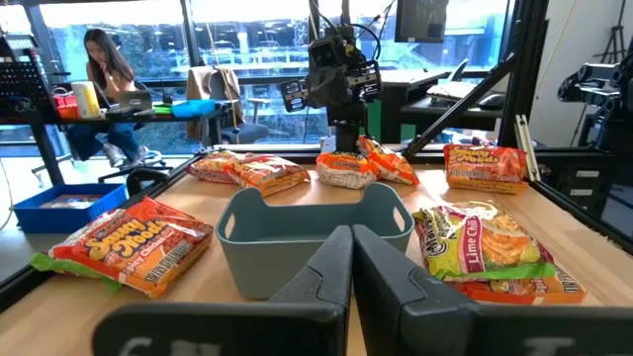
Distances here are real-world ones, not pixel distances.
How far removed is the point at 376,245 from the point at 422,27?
4.040 feet

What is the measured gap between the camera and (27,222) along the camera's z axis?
2226 millimetres

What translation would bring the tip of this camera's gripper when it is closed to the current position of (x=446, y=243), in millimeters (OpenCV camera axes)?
(122, 46, 222)

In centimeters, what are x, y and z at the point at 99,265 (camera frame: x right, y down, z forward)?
(-23.8, 9.1, 34.3)

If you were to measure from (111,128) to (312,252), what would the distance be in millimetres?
3184

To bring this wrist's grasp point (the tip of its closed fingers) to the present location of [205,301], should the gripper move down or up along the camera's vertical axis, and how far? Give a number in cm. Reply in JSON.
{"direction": "down", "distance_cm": 11.4}

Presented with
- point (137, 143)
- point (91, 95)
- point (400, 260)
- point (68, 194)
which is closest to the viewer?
point (400, 260)

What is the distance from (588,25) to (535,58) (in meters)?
2.917

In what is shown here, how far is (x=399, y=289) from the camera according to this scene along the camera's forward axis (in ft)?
0.209

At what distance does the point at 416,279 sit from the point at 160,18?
151.92 inches

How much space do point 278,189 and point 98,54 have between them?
2.532 m

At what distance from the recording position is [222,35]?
10.462 feet

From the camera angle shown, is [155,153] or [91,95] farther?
[155,153]

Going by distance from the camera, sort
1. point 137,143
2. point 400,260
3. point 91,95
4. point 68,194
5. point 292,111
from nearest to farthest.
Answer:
point 400,260 → point 292,111 → point 91,95 → point 68,194 → point 137,143

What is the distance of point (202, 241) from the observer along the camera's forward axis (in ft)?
1.372

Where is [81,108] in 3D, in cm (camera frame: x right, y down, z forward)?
(-155.6, -47.7, 207.3)

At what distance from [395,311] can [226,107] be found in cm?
247.8

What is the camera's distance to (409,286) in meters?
0.065

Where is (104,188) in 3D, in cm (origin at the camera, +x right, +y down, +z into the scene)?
(-174.9, 5.9, 258.3)

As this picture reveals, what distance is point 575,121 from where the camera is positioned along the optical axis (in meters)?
2.940

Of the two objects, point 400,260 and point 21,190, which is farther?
point 21,190

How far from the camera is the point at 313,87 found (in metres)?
0.588

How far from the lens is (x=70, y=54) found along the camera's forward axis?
10.890 ft

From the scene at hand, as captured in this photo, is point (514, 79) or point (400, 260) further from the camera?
point (514, 79)

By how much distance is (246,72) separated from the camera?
10.818ft

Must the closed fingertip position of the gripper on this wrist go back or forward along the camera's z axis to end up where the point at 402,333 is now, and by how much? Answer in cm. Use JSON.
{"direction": "back", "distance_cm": 5.1}

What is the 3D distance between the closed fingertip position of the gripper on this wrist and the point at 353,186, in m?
0.516
